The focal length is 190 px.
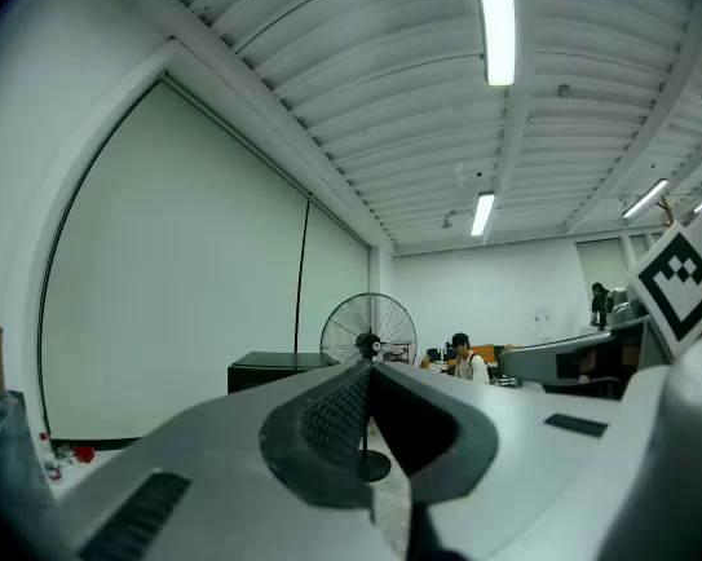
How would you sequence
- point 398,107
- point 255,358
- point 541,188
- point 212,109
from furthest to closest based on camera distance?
point 541,188 > point 398,107 > point 212,109 > point 255,358

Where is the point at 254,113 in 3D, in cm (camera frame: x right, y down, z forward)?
(-78.9, -127.8, 114.1)

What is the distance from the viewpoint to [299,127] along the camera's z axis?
4.939ft

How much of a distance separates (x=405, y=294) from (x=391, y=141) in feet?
9.855

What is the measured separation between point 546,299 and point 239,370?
4484 mm

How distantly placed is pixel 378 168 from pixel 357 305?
5.355ft

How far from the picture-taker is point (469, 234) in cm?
340.9

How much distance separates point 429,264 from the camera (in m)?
3.906

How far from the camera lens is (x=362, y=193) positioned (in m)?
2.526

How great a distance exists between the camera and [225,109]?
3.374ft

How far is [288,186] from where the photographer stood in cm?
180.9

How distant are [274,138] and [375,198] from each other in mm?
1606

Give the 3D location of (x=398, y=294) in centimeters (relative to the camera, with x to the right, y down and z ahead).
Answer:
(101.1, 29.9, 408.1)

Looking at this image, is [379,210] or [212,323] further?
[379,210]

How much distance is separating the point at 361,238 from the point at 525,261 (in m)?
3.257

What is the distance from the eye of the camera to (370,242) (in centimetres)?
341.4

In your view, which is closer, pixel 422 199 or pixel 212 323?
pixel 212 323

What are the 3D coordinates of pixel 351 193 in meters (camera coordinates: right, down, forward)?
(-0.012, -1.146, 2.419)

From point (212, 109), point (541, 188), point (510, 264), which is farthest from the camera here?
point (510, 264)

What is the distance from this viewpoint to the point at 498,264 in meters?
3.238

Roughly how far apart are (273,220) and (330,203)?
0.916 meters

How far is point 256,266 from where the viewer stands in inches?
57.36

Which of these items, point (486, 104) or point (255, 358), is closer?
point (255, 358)
